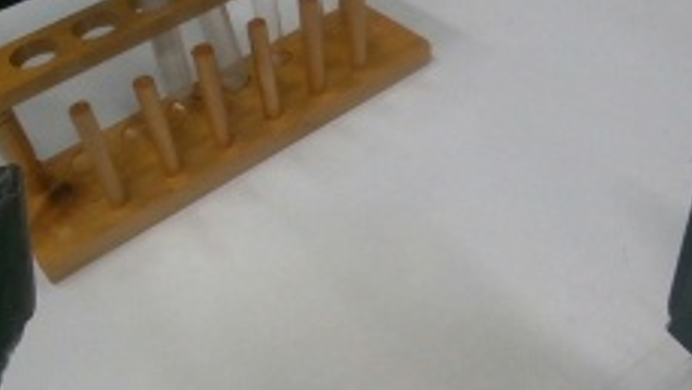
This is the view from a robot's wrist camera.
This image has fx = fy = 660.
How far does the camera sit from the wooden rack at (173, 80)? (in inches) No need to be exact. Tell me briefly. Approximately 13 inches.
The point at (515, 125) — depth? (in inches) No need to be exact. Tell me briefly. 14 inches from the camera.
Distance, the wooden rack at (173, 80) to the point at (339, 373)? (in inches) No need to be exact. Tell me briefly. 7 inches
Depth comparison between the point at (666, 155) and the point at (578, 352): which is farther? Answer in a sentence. It would be the point at (666, 155).
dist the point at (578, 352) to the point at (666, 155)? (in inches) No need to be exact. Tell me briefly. ~5 inches
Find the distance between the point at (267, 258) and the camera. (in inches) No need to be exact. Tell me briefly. Around 12 inches.
